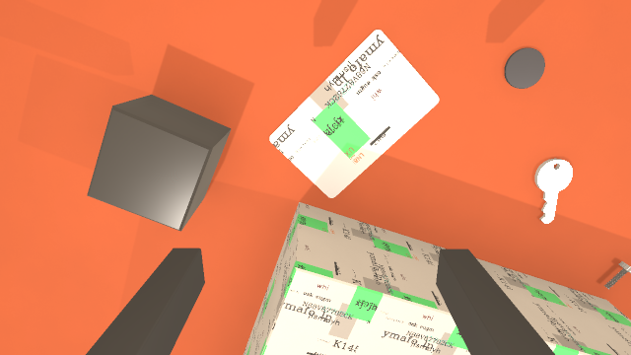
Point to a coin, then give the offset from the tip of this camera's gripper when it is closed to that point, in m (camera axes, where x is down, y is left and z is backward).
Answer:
(525, 68), offset (-0.086, -0.114, -0.097)

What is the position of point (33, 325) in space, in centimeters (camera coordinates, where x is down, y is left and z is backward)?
(10.1, 19.3, -25.8)

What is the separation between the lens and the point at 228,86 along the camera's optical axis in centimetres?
21.0

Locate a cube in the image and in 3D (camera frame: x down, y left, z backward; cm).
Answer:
[157, 160], at (-0.8, 7.3, -17.4)

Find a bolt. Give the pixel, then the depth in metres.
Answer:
[619, 274], 0.247 metres

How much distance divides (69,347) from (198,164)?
19.4 cm

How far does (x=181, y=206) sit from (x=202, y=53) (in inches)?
3.30

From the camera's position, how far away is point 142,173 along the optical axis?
176mm

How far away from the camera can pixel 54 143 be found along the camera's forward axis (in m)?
0.22

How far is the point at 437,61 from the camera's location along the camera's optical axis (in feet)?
0.68

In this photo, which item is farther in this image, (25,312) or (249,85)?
(25,312)

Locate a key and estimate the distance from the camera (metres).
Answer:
(552, 184), 0.229 metres

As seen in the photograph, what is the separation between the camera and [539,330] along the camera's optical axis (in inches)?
7.28

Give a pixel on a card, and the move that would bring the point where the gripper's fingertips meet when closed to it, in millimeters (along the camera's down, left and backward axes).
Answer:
[355, 115], offset (-61, -21, -105)

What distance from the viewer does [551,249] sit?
0.810 feet

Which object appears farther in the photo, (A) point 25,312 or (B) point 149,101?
(A) point 25,312

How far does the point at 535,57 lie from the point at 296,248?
16.5 cm

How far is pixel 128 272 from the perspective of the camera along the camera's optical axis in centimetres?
24.6

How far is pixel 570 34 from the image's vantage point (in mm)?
204

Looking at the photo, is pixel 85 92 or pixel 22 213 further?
pixel 22 213

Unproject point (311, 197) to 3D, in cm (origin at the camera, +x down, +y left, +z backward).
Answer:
(1.2, 0.3, -23.2)

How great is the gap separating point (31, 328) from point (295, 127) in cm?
23.0
